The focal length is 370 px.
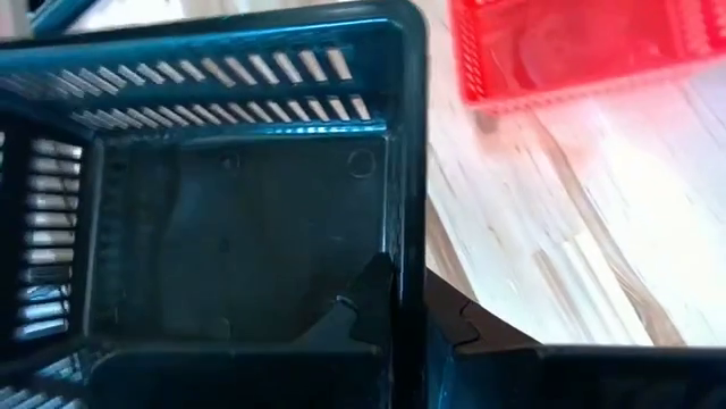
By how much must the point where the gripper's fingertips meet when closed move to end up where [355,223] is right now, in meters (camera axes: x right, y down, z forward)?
(-0.014, -0.013, 0.048)

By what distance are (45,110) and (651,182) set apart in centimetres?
33.8

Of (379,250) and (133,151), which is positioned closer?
(379,250)

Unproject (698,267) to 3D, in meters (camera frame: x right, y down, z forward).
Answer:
(0.206, 0.037, 0.225)

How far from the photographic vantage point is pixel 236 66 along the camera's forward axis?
0.121 metres

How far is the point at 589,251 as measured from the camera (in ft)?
0.810

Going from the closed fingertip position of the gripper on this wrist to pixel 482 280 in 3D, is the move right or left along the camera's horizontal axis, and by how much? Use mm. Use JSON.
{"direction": "right", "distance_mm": 76}

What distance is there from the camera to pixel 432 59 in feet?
0.985

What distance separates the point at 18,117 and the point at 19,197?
0.035 meters

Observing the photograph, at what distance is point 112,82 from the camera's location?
13.5 cm

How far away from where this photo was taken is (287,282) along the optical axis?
0.529 ft

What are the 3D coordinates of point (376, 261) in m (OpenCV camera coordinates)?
(0.003, 0.014, 0.099)

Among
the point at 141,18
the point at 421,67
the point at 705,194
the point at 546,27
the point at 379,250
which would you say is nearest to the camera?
the point at 421,67

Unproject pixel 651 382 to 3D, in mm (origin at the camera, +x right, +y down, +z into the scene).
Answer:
(29, 17, 36)

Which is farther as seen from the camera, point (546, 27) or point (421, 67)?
point (546, 27)

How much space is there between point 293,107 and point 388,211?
58 mm

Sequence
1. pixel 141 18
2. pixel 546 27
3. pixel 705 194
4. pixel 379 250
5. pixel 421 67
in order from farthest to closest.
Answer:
pixel 141 18 > pixel 546 27 > pixel 705 194 > pixel 379 250 > pixel 421 67

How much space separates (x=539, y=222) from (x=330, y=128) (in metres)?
0.175

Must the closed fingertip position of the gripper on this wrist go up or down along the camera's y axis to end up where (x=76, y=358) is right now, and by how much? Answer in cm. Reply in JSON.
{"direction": "down", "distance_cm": 5.4}

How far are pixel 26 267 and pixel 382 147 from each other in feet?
0.566

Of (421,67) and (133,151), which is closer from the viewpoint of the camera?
(421,67)

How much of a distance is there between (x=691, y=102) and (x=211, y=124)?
288 millimetres

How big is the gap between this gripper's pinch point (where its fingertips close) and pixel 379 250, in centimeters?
4.4

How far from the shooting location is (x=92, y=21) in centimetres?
46.7

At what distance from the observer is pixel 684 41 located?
23.6 centimetres

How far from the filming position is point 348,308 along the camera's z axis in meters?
0.071

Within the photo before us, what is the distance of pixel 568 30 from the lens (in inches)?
10.36
